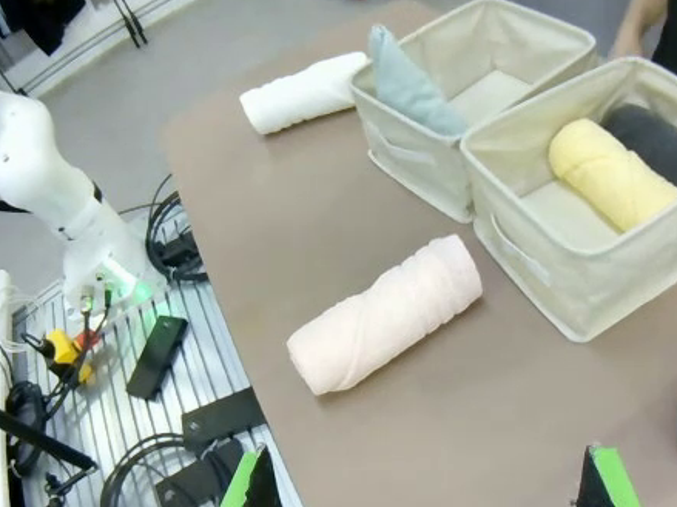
Any idea how wide the white roll at <360, 335> is?
A) 18.5 cm
B) 7.3 cm
C) 11.6 cm
D) 4.6 cm
Answer:
B
What distance separates the white roll at <360, 335> from the camera?
A) 27.9 cm
B) 114.2 cm
C) 56.5 cm
D) 230.9 cm
Answer:
C
Give the true size of the white roll at <360, 335> along its longest axis.
A) 37.0 cm
B) 7.0 cm
C) 21.3 cm
D) 12.2 cm
Answer:
C
